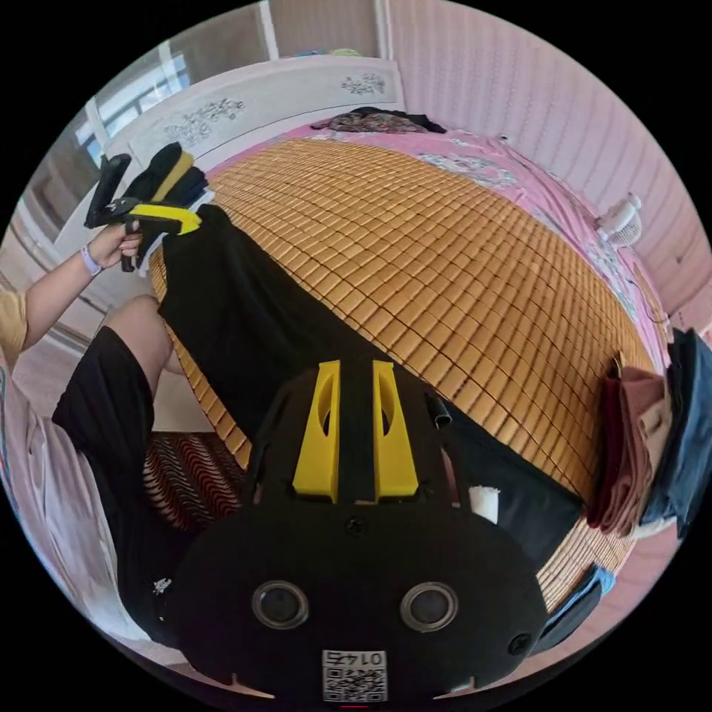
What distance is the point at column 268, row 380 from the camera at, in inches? It's roughly 9.3 inches from the lens.
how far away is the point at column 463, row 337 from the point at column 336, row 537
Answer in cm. My estimate is 26.6 centimeters.
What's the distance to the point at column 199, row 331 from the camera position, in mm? It's roughly 257 millimeters from the lens.
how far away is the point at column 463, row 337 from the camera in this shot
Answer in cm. Roughly 25.0 centimeters from the viewpoint.
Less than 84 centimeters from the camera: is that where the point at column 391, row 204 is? yep
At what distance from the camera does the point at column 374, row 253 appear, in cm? 30.5 centimeters, roughly.
